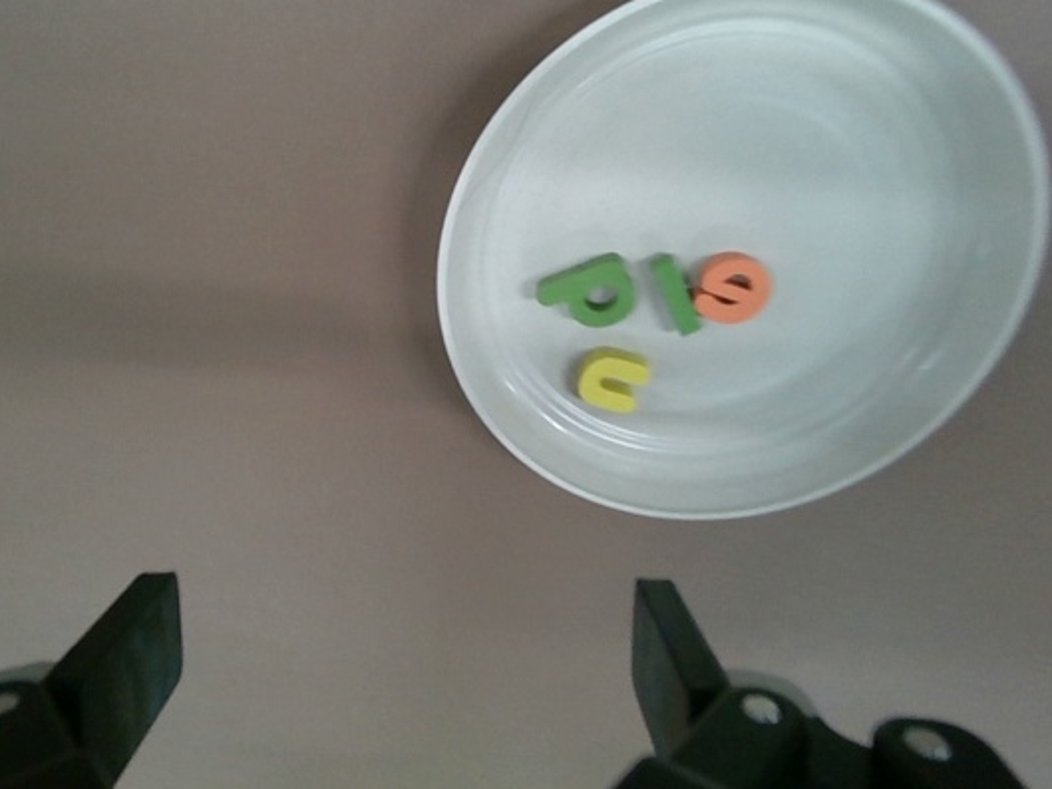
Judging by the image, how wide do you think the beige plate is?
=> roughly 0.196 metres
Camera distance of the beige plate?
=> roughly 0.245 metres
